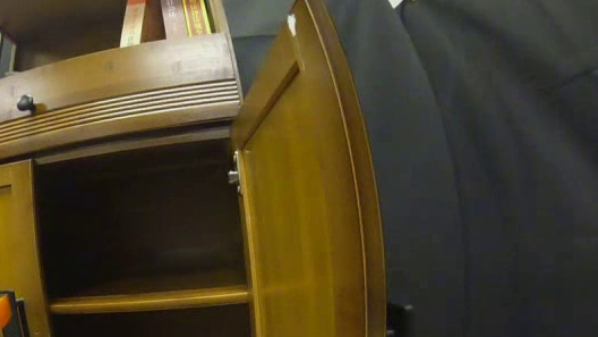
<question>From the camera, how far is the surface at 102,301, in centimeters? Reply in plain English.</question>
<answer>In camera coordinates, the surface at 102,301 has a depth of 38.5 cm.</answer>
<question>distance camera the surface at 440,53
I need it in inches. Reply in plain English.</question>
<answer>In this image, the depth of the surface at 440,53 is roughly 44.2 in.</answer>
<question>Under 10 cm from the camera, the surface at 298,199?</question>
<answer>no</answer>
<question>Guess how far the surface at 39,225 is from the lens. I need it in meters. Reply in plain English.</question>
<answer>Seen from the camera, the surface at 39,225 lies at a depth of 0.383 m.</answer>
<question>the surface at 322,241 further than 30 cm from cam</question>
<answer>no</answer>
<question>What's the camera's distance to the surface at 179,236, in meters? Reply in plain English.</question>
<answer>The surface at 179,236 sits 0.780 m from the camera.</answer>
